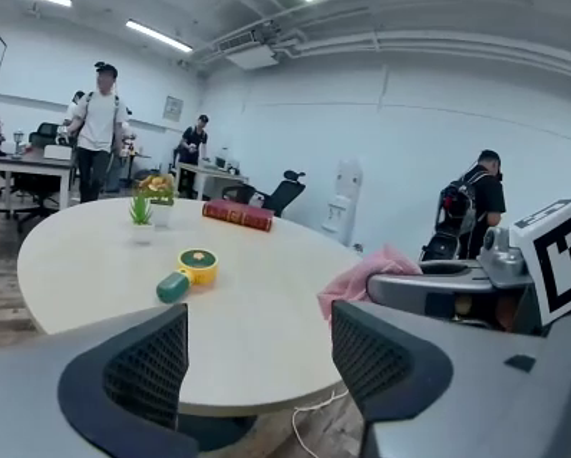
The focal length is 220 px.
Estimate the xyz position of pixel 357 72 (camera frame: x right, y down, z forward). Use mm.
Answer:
(1149, -2296, 2725)

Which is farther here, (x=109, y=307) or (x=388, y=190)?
(x=388, y=190)

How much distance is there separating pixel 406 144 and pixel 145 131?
5.038 m

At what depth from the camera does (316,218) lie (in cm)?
322.5

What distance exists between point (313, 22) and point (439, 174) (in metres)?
2.751

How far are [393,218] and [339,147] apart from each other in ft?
4.103

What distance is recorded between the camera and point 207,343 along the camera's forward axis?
0.272 metres

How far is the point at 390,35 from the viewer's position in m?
1.879

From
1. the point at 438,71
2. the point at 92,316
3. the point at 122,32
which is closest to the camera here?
the point at 92,316

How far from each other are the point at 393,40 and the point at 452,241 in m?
2.378

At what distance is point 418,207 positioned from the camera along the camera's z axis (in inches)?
97.41

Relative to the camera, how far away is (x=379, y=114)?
264.4 centimetres

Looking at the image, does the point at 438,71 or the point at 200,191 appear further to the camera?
the point at 200,191

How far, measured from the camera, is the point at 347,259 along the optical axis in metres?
0.751

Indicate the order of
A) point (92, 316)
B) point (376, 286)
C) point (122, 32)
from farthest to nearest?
point (122, 32) → point (92, 316) → point (376, 286)

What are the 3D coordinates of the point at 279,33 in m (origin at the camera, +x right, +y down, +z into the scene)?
(-0.022, -3.145, 2.717)

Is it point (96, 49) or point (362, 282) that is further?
point (96, 49)

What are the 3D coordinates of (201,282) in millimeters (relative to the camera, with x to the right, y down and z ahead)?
(-158, 105, 396)

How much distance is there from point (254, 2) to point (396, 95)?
8.144 ft

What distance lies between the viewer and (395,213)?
2632 mm

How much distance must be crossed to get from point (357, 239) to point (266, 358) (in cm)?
281.1

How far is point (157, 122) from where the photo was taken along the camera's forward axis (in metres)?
4.107

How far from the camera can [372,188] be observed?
9.104ft
